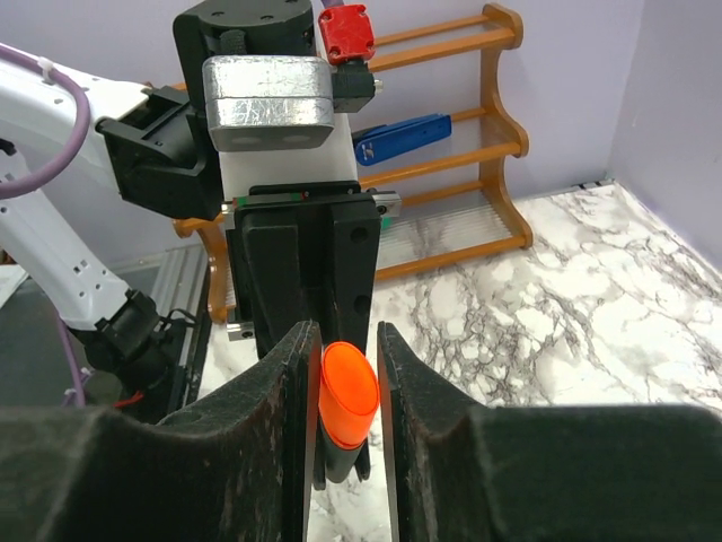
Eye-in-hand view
Find the real distance, not the image one, between the spot at [470, 276] and the spot at [7, 339]. Reply in plain English.
Approximately 0.755 m.
Find the real distance, not the image one, between the spot at [79, 147] and the spot at [69, 156]. Reply in plain English.
Approximately 0.008 m.
Find the real distance, not the image one, between the spot at [185, 340] and the spot at [368, 19]. Reply in plain English.
Approximately 0.585 m.
In this picture, how far from the camera is the spot at [79, 147]? Reply in plain English.
Looks like 0.266 m.
More than 0.16 m between the camera and the spot at [69, 156]?
yes
depth of the spot at [185, 340]
Reply in plain English.
0.646 m from the camera.
Depth estimate for the spot at [7, 339], please. Reply in plain English.
0.718 m, roughly.
Estimate the camera's range to the spot at [368, 19]. Reply in plain English.
About 0.159 m from the camera.
